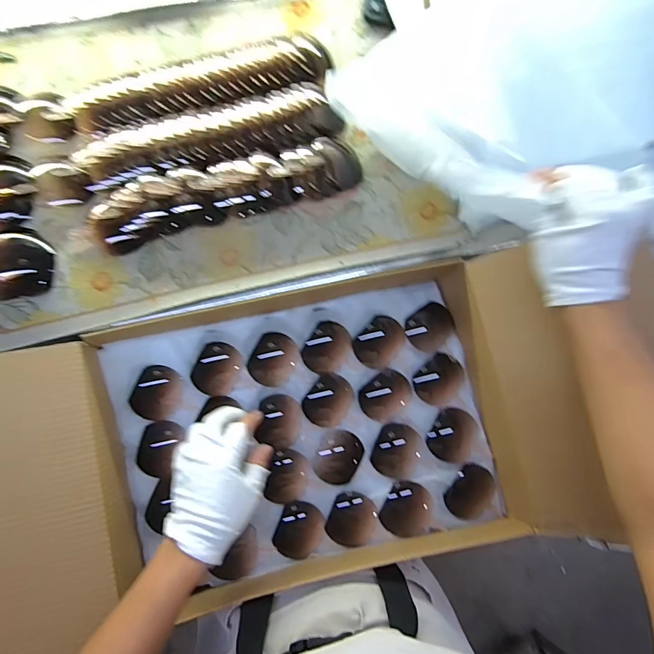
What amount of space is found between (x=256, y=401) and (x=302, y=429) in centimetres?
6.8

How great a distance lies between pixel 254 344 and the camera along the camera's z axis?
0.492 meters

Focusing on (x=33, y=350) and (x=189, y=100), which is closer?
(x=33, y=350)

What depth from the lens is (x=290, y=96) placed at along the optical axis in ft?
1.593

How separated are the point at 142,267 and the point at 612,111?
59.7 cm

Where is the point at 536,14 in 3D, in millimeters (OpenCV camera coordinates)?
(275, -414, 586)

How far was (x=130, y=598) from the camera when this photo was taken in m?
0.319

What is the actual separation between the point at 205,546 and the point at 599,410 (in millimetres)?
367

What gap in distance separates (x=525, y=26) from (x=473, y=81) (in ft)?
0.515

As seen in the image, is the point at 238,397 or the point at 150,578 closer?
the point at 150,578

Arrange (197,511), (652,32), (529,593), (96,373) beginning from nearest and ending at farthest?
(197,511), (96,373), (652,32), (529,593)

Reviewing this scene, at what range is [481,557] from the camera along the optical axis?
128.3cm

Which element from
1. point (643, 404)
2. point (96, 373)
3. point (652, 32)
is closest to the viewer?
point (643, 404)

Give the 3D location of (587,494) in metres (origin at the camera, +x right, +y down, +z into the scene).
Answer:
(0.243, 0.160, 0.390)

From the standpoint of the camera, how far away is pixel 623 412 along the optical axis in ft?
1.110

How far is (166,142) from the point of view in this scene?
17.74 inches

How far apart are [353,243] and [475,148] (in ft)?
0.521

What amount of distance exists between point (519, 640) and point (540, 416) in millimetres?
1231

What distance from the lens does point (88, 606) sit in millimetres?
356

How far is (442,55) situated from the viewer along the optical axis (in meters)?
0.519

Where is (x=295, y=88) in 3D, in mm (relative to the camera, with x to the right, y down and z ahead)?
(-40, -277, 486)

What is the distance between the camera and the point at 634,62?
57.3 cm
